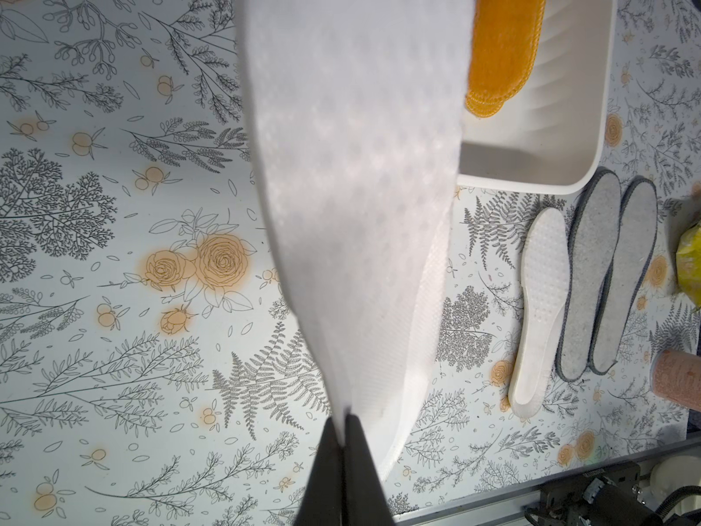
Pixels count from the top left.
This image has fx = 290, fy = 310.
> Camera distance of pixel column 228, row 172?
9.3 in
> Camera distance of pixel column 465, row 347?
13.5 in
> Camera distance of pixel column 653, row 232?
17.4 in
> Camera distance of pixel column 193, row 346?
9.3 in
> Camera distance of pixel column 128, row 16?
8.0 in
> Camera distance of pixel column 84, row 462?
8.5 in
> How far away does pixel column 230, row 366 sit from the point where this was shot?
9.8 in
